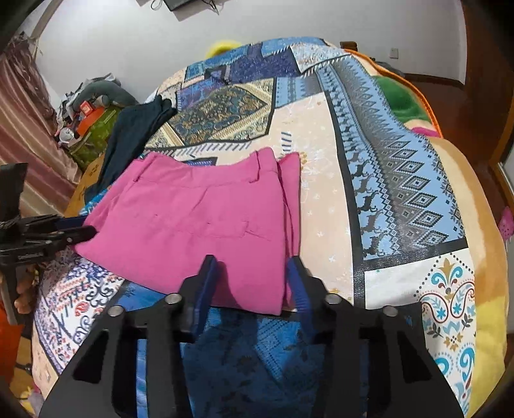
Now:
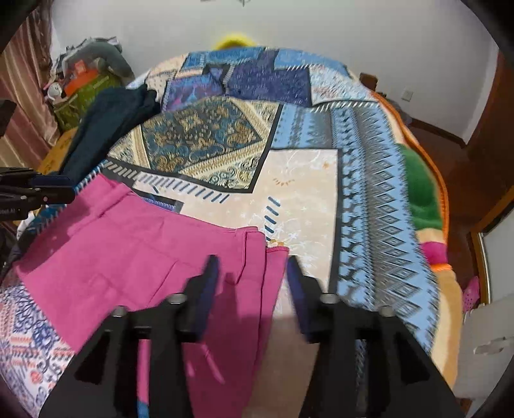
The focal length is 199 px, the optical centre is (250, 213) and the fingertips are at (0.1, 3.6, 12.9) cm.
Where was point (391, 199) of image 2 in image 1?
[376, 110]
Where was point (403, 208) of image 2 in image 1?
[388, 113]
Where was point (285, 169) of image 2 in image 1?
[289, 115]
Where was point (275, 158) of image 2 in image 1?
[280, 111]
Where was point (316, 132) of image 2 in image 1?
[307, 88]
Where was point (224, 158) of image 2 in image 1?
[241, 122]
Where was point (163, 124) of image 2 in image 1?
[186, 115]
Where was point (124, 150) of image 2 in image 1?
[158, 140]
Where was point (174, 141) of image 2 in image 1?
[199, 122]
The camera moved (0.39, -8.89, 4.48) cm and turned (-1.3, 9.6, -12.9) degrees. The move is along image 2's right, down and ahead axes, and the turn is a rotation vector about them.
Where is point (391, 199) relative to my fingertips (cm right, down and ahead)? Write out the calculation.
In image 1: (376, 110)
Lens distortion: too large to triangulate
Depth by eye ≈ 17.6 cm
Right of the camera ≈ 15.3 cm
Down from the camera ≈ -1.5 cm
From the fingertips = (right, down, depth) - fingertips = (15.3, -1.5, 17.6) - (0.1, 3.6, 12.9) = (15.2, -5.1, 4.7) cm
Between the fingers? no
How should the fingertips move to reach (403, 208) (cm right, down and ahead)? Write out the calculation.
In image 1: (388, 113)
Lens distortion: too large to triangulate
Depth by eye ≈ 16.6 cm
Right of the camera ≈ 16.3 cm
Down from the camera ≈ -0.6 cm
From the fingertips = (right, down, depth) - fingertips = (16.3, -0.6, 16.6) - (0.1, 3.6, 12.9) = (16.2, -4.2, 3.7) cm
Between the fingers? no
